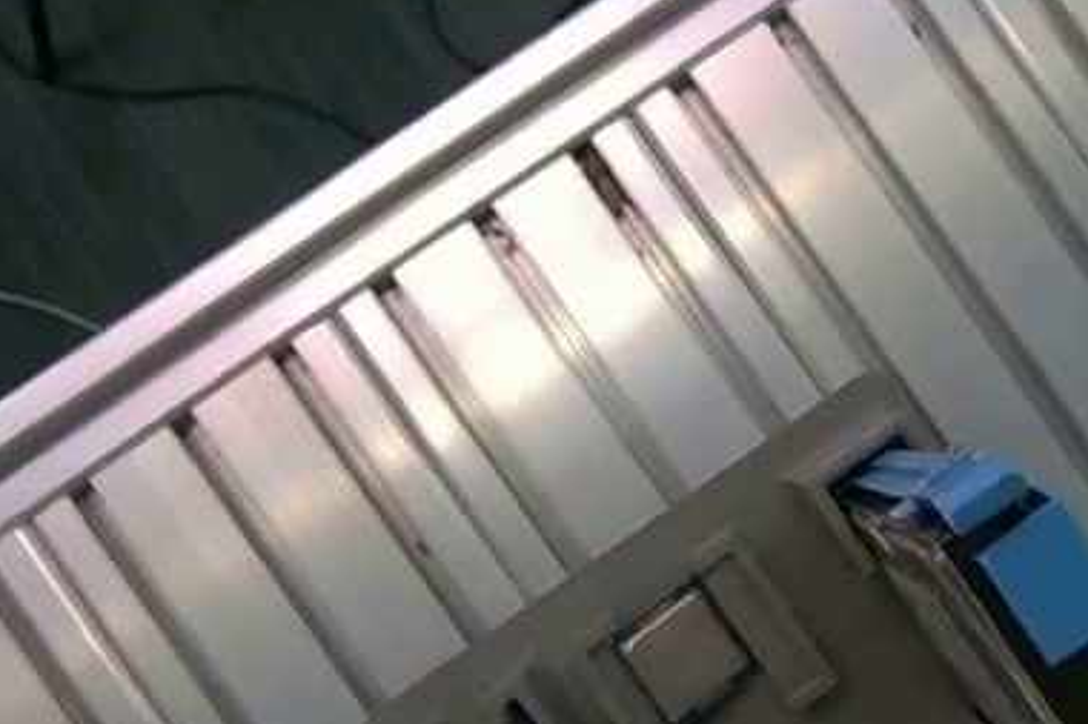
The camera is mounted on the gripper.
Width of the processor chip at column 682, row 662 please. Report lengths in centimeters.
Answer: My estimate is 3.1 cm.
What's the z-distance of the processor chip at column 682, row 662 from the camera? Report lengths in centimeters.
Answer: That's 35.8 cm.
